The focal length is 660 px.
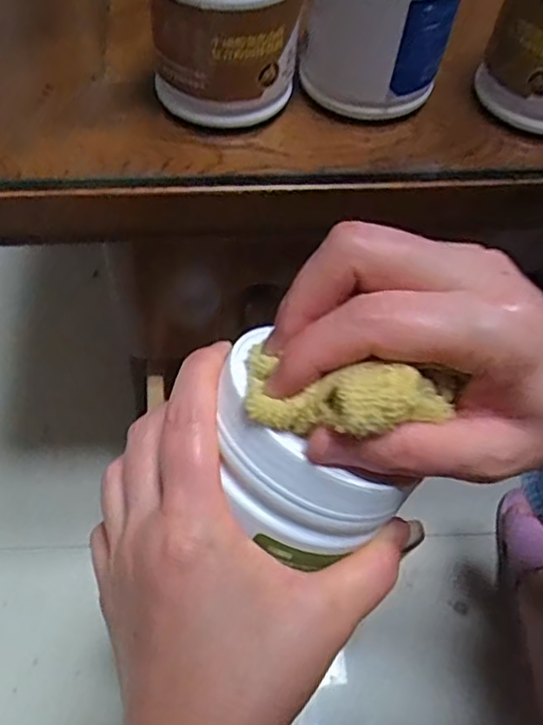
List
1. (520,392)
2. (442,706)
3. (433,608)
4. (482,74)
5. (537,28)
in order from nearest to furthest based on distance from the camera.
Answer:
(520,392), (537,28), (482,74), (442,706), (433,608)

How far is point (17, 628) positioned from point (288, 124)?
23.49 inches

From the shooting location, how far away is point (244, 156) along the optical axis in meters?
0.41

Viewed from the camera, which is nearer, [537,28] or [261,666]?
[261,666]

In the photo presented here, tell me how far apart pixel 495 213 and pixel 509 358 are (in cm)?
26.9

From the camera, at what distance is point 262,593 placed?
22.6 cm

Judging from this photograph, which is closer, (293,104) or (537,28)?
(537,28)

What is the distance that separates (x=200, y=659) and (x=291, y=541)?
0.05 meters

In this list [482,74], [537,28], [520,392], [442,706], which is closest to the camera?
[520,392]

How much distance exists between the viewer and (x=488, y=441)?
0.724ft

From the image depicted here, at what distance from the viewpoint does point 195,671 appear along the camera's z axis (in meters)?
0.21

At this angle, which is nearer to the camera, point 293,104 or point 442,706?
point 293,104

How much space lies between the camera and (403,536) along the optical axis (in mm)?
264

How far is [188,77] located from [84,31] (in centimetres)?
13.9

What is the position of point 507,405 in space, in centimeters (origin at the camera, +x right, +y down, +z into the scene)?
(7.5, 1.4, 21.8)

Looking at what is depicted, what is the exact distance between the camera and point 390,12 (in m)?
0.36

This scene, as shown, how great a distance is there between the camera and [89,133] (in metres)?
0.40

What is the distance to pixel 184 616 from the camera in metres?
0.22

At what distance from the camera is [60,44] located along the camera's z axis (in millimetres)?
454

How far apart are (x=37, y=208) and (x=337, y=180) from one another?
0.18 meters

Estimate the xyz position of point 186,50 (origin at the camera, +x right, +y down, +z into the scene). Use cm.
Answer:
(-4.8, -17.6, 36.8)

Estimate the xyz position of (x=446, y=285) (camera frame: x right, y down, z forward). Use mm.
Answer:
(55, -24, 213)

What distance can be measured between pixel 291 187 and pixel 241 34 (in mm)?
88
